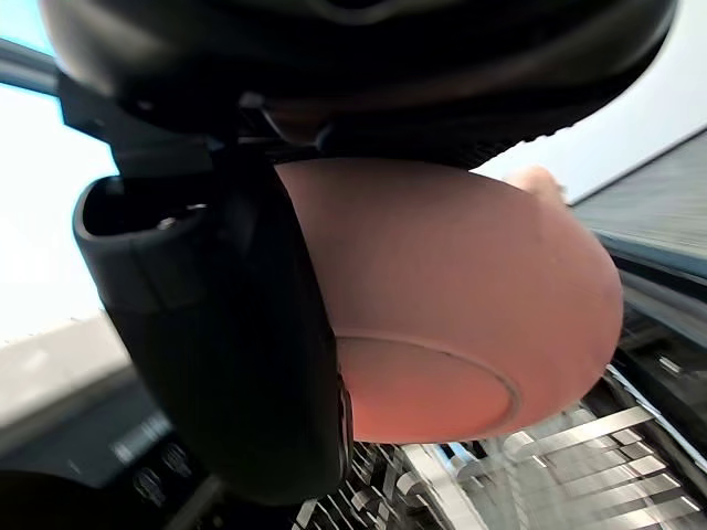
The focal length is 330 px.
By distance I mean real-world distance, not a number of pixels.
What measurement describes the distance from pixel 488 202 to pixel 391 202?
2.4 centimetres

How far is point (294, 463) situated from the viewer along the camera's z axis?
79mm

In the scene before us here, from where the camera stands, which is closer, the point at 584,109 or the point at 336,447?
the point at 584,109

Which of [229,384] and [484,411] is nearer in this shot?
[229,384]

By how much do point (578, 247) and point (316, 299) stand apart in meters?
0.072

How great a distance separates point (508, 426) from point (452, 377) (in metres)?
0.040

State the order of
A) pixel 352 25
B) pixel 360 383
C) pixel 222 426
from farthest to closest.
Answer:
pixel 360 383
pixel 222 426
pixel 352 25

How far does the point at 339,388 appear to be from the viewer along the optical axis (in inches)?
3.69

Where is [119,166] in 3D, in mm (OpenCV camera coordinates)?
(-39, -17, 53)

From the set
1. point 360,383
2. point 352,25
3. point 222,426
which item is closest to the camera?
point 352,25

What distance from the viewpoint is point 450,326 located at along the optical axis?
0.287 ft

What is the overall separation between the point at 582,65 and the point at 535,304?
0.180 feet

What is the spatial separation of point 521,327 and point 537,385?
1.08 inches

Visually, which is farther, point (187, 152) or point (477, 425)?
point (477, 425)

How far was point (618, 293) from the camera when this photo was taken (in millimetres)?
101

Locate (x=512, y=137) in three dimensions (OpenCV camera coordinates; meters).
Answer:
(0.031, -0.028, 0.069)

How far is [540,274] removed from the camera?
8.5 centimetres

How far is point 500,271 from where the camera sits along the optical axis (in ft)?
0.270

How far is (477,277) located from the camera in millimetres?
82

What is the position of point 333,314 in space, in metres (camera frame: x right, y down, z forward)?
(-0.007, 0.011, 0.086)

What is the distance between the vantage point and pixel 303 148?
7.6 centimetres

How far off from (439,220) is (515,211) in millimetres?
20

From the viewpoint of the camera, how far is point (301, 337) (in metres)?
0.066
